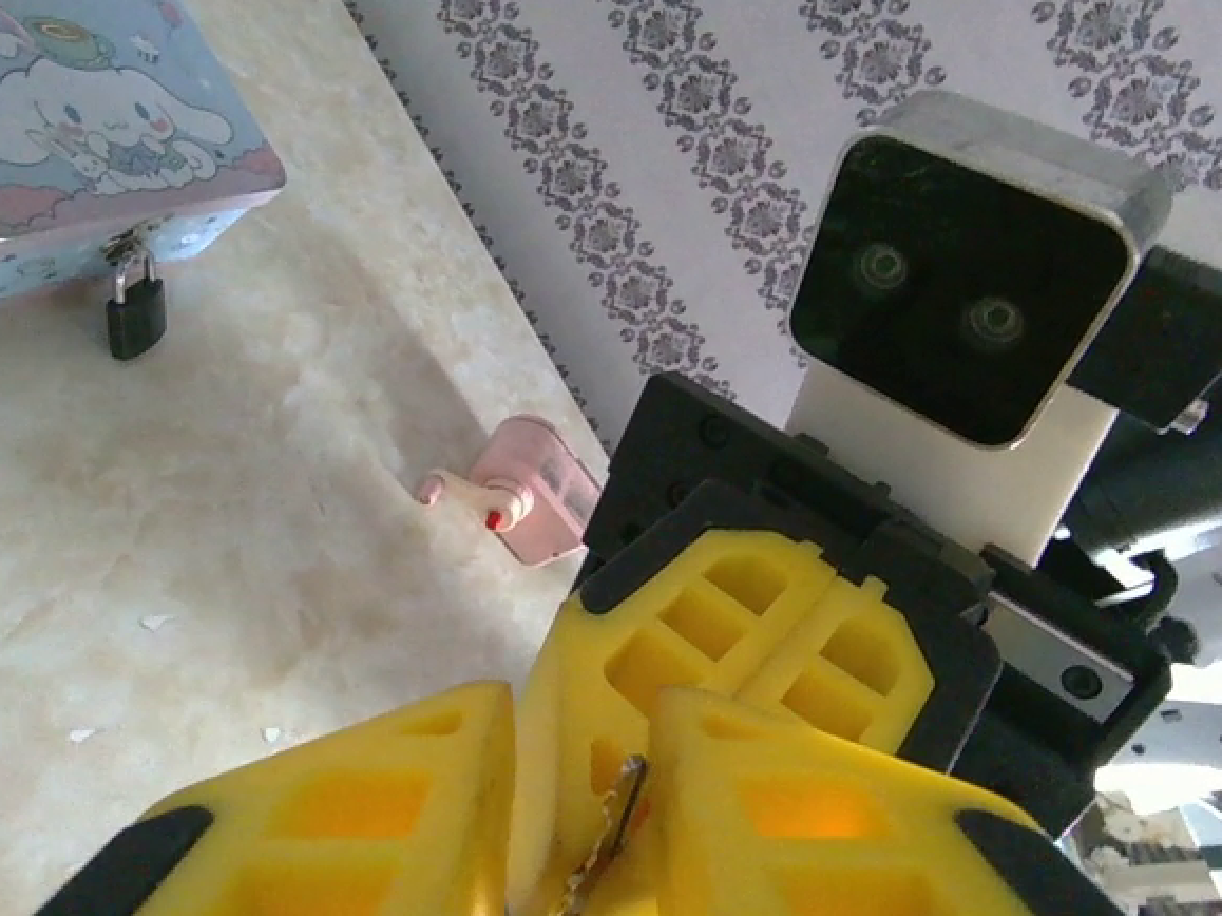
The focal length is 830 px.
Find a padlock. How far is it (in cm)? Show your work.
Position in the image: (136, 313)
Edge pixels: (106, 305), (162, 301)
Span in the image = sqrt((162 - 106)^2 + (305 - 301)^2) = 56 px
True span: about 2.5 cm
Depth = focal length * true span / span in the image = 830 * 2.5 / 56 = 37.1 cm
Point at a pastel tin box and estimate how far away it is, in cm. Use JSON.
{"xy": [79, 119], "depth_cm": 32.7}
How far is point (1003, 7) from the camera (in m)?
0.595
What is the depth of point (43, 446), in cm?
33.8
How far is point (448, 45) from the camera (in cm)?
75.3
